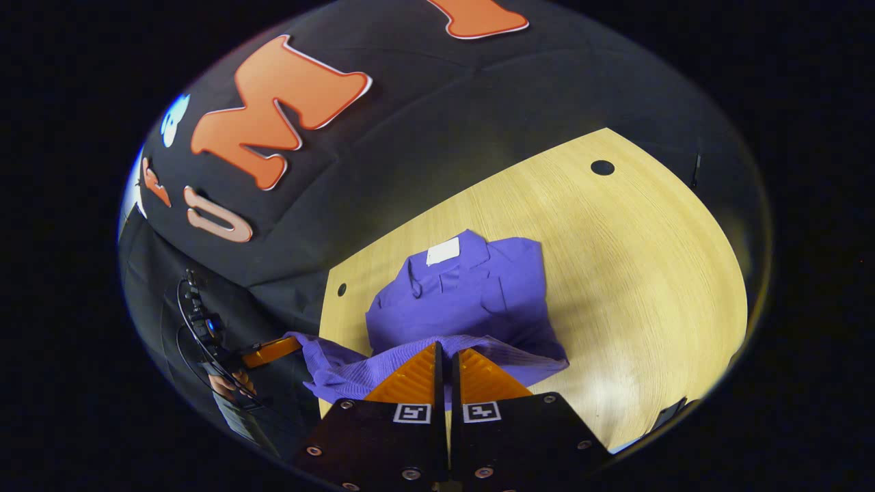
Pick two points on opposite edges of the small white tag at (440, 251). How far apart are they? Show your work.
True span ≈ 8.2 cm
Edges: (426, 257), (459, 245)
Apparent span = √((459 − 426)² + (257 − 245)²) = 35 px
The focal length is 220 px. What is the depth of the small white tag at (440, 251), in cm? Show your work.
Depth = focal length × true span / apparent span = 220 × 8.2 / 35 = 51.5 cm
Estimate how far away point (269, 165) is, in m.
0.338
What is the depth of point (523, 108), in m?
0.335
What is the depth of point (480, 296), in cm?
37.6
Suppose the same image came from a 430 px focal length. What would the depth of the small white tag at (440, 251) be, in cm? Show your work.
Depth = focal length × true span / apparent span = 430 × 8.2 / 35 = 100.7 cm
